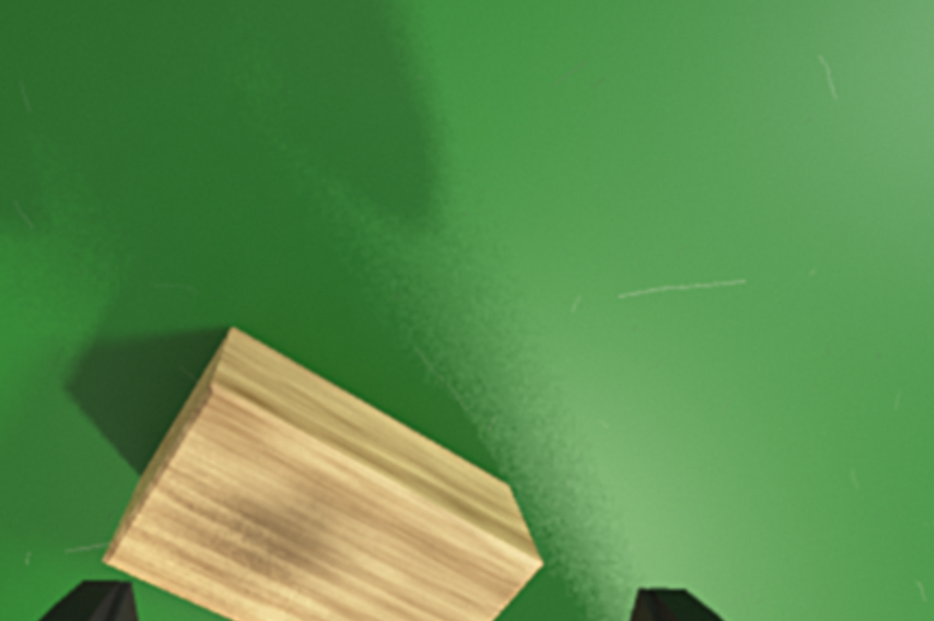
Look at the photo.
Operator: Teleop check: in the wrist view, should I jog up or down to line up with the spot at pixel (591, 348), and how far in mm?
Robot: The spot at pixel (591, 348) is 11 millimetres up.
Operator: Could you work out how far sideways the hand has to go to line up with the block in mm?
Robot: Should be 12 millimetres to the left.
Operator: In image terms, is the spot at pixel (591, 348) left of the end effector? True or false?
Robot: false
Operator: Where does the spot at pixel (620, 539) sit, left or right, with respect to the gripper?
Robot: Looks like right.
